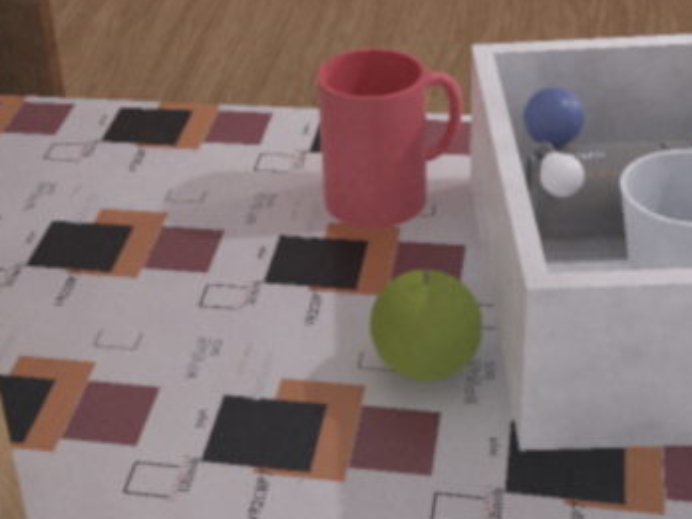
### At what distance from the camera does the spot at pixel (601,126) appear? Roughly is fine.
1035 mm

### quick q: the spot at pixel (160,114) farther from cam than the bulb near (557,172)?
yes

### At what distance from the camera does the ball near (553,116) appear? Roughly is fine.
963 mm

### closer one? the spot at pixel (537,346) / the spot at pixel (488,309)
the spot at pixel (537,346)

